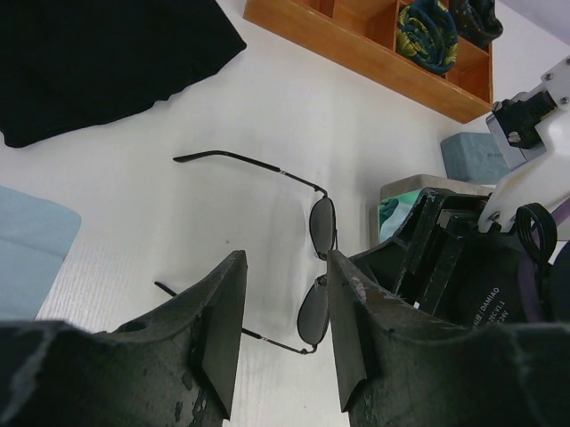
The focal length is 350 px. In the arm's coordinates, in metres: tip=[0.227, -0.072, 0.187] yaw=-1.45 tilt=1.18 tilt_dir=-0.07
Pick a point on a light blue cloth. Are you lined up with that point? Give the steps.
Light blue cloth: pixel (38, 229)
Going straight down, the gripper lands at: (204, 281)
Error right in the picture ≈ -0.128 m
Error up in the picture ≈ 0.038 m
Picture right, in the arm's axes = (cos(yaw), sin(yaw)) = (cos(-1.45), sin(-1.45)) = (0.121, -0.993)
Picture up, in the arm's axes = (-sin(yaw), cos(yaw)) = (0.993, 0.121)
Move = error right × picture right + error up × picture up = -0.128 × (0.121, -0.993) + 0.038 × (0.993, 0.121) = (0.022, 0.132) m
New position = tip + move = (0.227, -0.072) + (0.022, 0.132) = (0.249, 0.060) m
Distance to move = √(0.022² + 0.132²) = 0.134 m
Lined up (within 0.02 m)? 0.134 ≥ 0.02, so no
